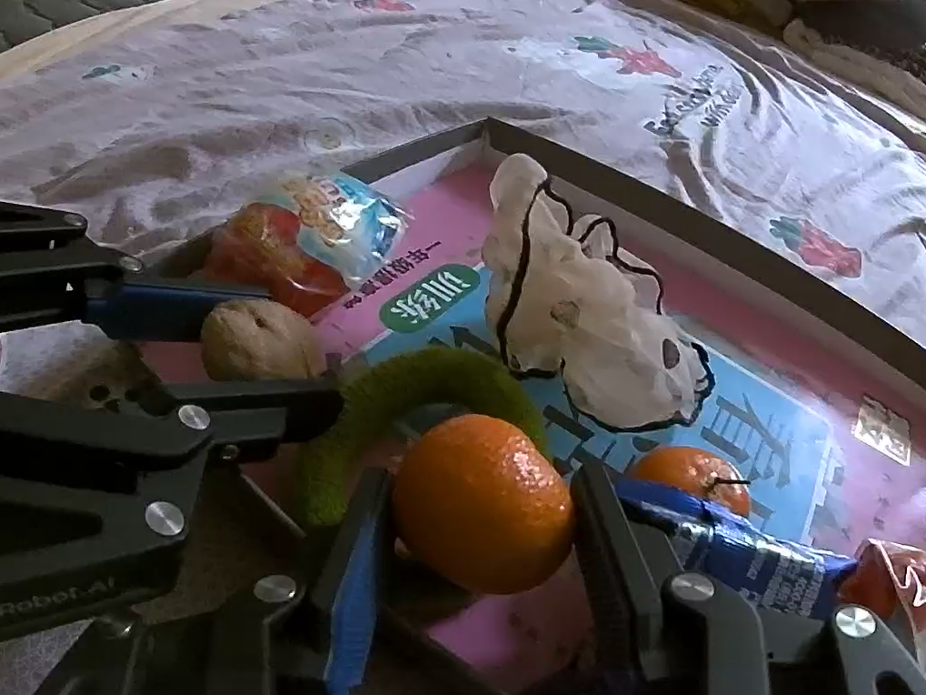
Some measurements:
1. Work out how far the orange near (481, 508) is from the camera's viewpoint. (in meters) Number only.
0.102
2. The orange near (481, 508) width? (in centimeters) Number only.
3.9
